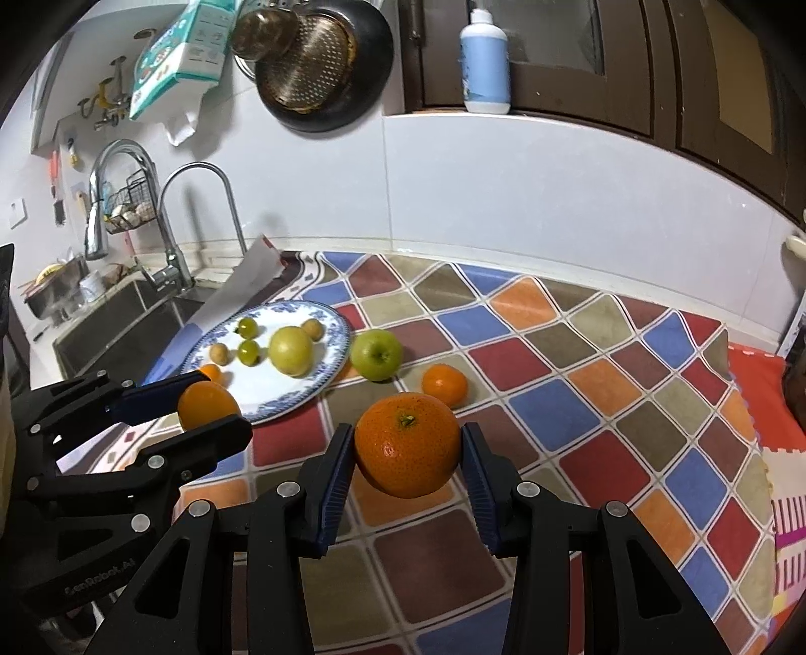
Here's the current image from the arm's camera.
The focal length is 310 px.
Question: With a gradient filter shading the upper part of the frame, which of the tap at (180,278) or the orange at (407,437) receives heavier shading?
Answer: the tap

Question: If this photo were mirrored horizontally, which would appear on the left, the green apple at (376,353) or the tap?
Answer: the green apple

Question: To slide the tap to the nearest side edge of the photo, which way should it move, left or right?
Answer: left

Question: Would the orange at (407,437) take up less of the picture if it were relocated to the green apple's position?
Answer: yes

